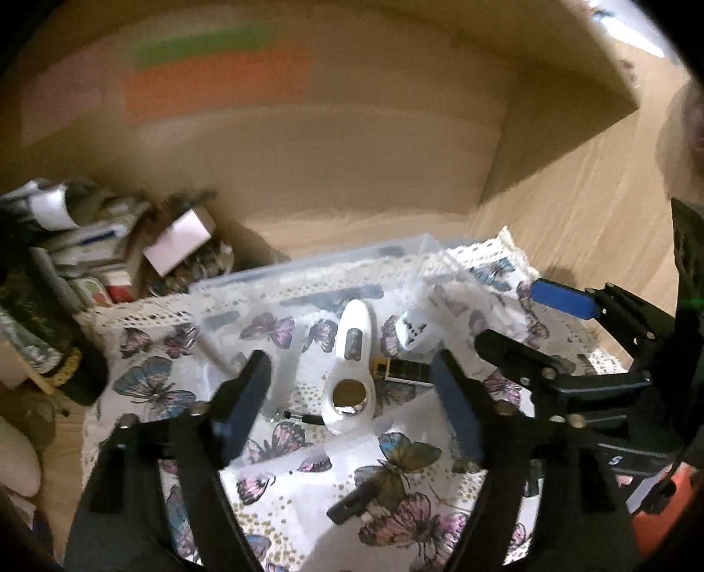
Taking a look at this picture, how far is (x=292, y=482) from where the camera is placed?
0.161 meters

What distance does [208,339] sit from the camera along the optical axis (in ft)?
0.793

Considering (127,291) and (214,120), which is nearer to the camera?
(127,291)

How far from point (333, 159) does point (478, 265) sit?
0.859ft

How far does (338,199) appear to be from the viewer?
34.7cm

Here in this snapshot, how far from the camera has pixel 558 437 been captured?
0.053 meters

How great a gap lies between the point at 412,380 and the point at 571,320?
0.266 metres

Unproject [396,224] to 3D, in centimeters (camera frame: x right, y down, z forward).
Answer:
(6.8, -9.3, 41.0)

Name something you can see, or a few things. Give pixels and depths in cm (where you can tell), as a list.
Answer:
- clear plastic bin (308, 269)
- white plug adapter (414, 335): 24.4 cm

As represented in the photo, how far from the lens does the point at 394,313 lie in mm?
303

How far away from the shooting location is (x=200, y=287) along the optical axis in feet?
0.662

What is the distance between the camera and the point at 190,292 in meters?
0.195

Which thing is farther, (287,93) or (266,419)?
(287,93)

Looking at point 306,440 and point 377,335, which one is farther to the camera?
point 377,335

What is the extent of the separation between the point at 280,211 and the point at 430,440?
1.000 feet

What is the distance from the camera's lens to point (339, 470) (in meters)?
0.174

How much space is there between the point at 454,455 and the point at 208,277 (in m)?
0.289

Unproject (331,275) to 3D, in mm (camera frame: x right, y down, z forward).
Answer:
(-24, -10, 321)
